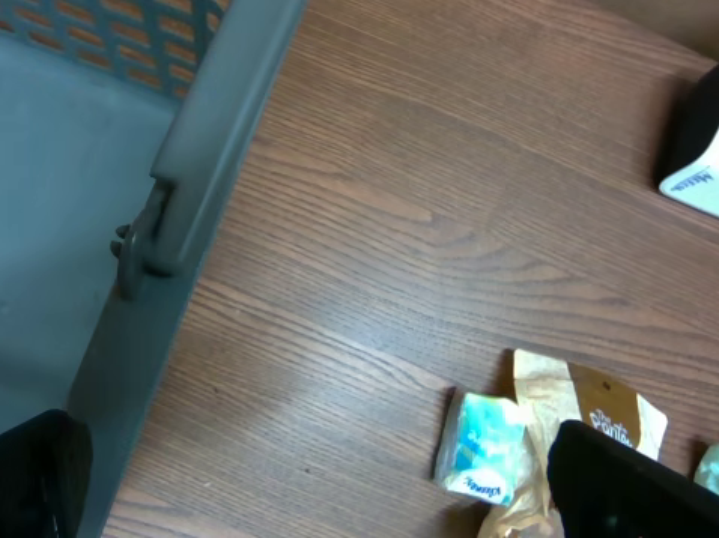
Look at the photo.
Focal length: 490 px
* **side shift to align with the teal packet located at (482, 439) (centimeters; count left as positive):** -12.1
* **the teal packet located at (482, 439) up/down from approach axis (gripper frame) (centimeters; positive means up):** -19.3
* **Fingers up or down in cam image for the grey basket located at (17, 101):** up
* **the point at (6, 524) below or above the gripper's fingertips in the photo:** below
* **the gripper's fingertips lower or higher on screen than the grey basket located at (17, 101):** lower
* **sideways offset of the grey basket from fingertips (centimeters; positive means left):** +21.4
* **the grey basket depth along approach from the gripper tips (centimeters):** 29.5
